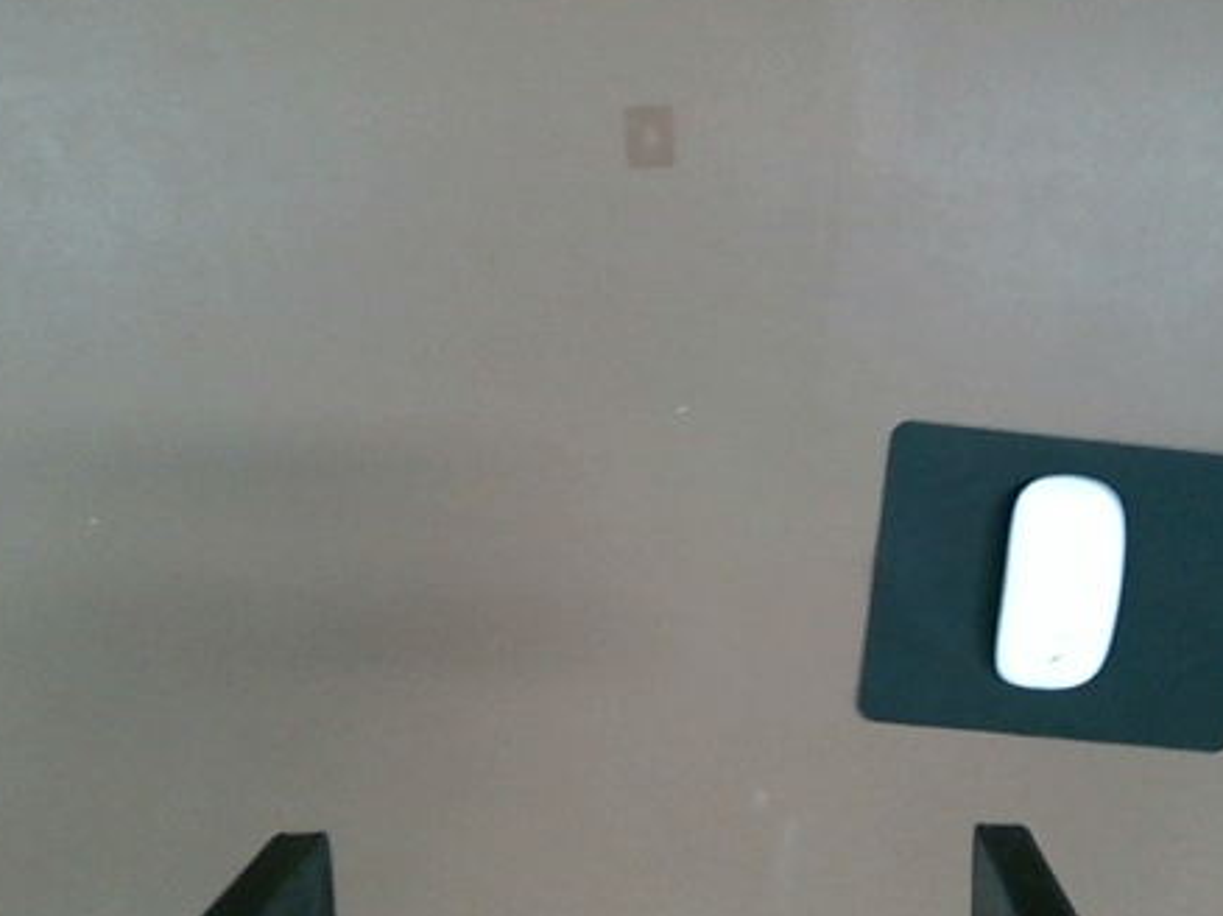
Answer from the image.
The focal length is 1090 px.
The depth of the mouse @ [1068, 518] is 22 in.
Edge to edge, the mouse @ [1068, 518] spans 2 in.
